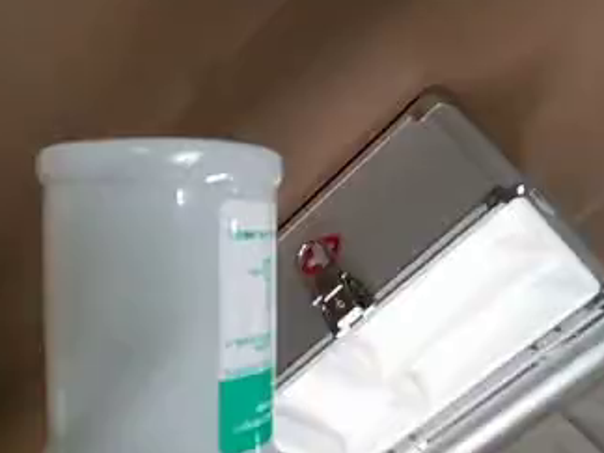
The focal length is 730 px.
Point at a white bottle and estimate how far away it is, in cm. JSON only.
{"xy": [159, 226], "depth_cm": 11.8}
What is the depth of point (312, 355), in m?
0.45
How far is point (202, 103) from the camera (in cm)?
44.3
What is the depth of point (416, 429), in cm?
54.6
